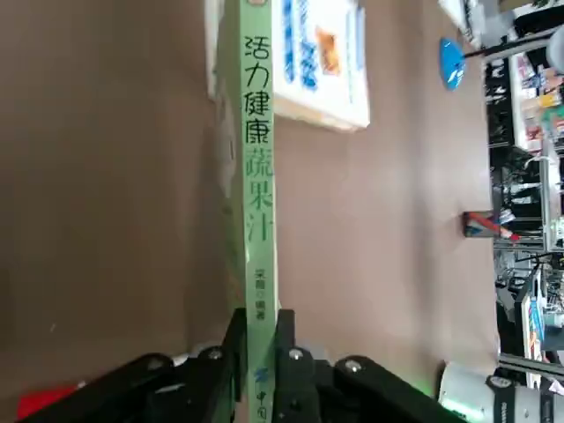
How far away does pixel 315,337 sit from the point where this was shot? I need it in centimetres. Approximately 45 centimetres.
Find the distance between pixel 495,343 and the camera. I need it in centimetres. Pixel 495,343 sits about 126 centimetres away.
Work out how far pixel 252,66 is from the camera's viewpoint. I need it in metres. I'd estimate 0.12 metres.
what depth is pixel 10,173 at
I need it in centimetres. It's 22 centimetres away.
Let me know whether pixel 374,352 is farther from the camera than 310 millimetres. yes
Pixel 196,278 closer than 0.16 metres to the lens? no
